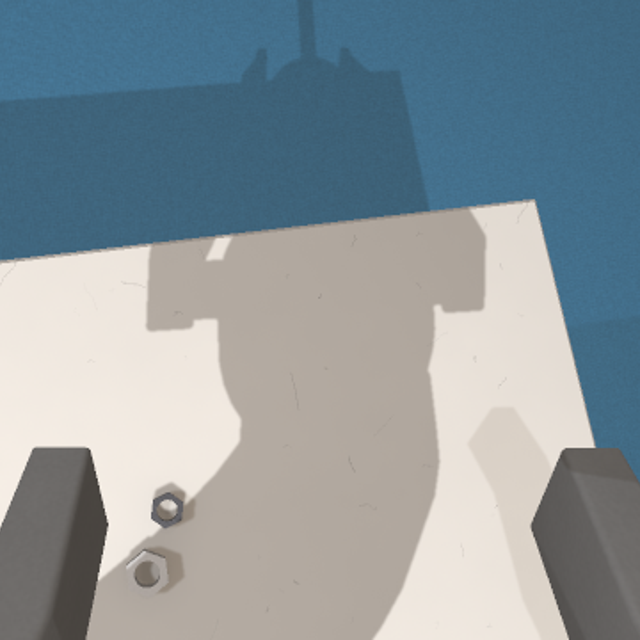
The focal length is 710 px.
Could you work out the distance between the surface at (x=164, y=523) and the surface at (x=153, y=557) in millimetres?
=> 14
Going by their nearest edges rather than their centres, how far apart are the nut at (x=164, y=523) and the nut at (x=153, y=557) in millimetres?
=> 11
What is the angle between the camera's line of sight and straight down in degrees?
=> 17
